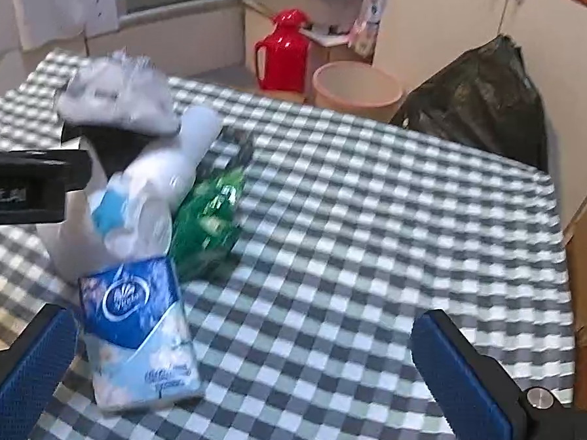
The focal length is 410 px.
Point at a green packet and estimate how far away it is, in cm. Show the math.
Pixel: (207, 232)
Edges: (174, 221), (237, 225)
Size in pixels = √((237 − 174)² + (225 − 221)²) = 63 px
Real size ≈ 3.7 cm
Distance from the camera = focal length × real size / size in pixels = 410 × 3.7 / 63 = 24.1 cm
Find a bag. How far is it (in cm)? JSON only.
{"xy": [483, 102], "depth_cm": 65.6}
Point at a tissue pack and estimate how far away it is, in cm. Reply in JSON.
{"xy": [138, 339], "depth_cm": 18.0}
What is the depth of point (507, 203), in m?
0.274
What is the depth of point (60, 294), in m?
0.226
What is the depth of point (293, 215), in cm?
27.7
